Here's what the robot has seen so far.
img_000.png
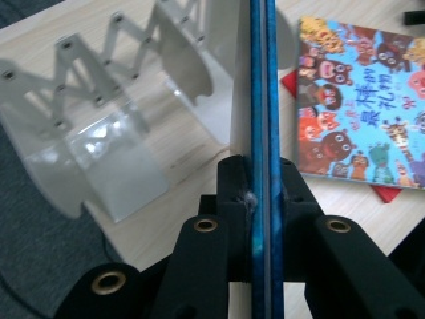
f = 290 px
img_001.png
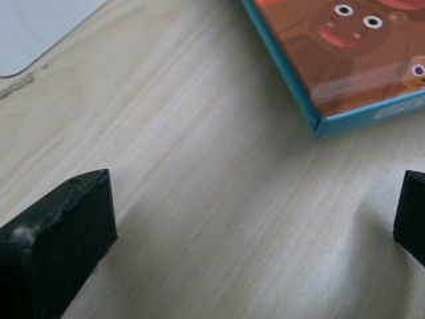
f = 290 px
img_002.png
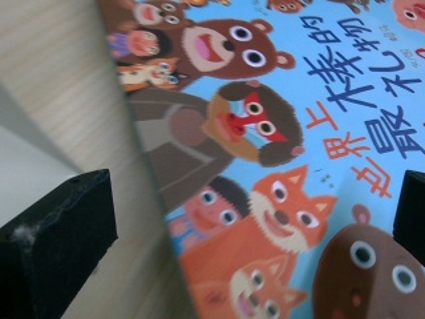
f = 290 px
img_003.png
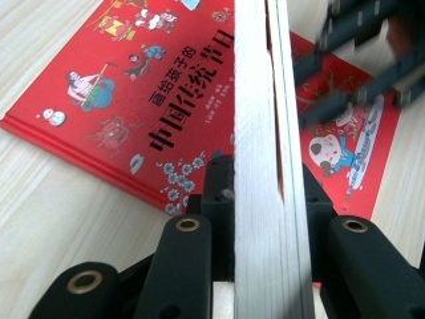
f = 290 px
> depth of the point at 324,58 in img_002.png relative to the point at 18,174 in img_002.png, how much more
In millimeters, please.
approximately 26 millimeters
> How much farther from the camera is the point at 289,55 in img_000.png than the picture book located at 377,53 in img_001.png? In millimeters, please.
226 millimeters
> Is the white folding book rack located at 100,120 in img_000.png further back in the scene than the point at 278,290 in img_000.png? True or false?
true
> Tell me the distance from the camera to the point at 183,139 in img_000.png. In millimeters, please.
approximately 416 millimeters
